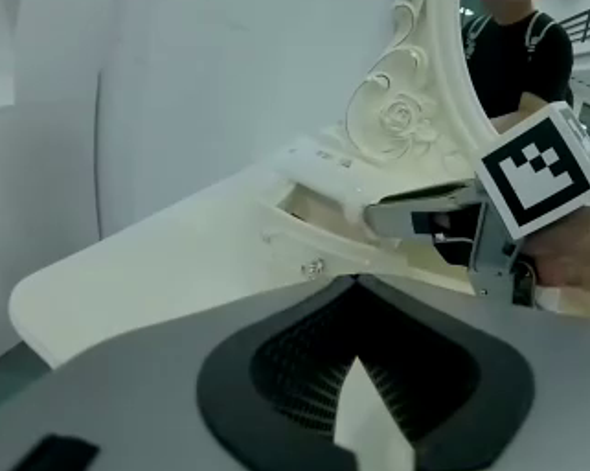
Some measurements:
> How far does the spot at column 282, row 140 lie from the point of view of this shot, in inches?
Roughly 19.6 inches.
> Range to the spot at column 458, row 172, in inches?
Roughly 14.9 inches.
> I want the one farther from the camera, the spot at column 510, row 137 or the spot at column 149, row 258.
The spot at column 149, row 258.
